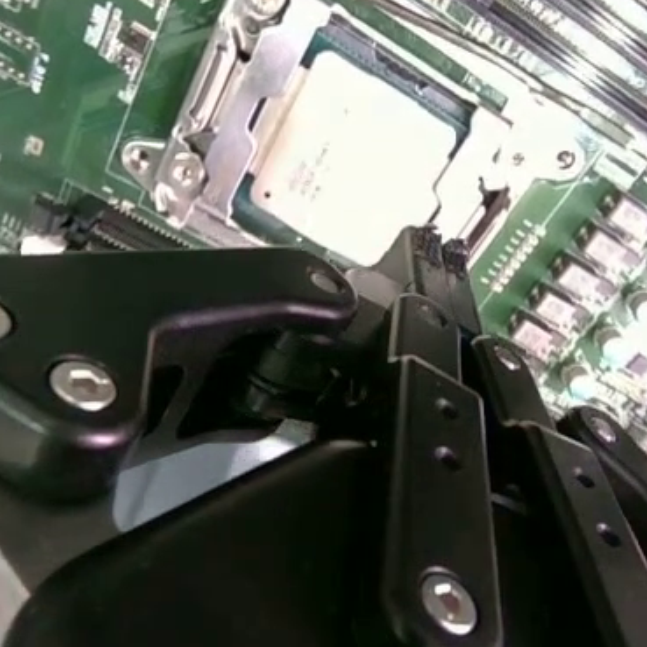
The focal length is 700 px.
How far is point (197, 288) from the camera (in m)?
0.10
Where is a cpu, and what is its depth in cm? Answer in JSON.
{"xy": [356, 146], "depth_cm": 17.1}
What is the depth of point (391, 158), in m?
0.17
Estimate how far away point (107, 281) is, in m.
0.09
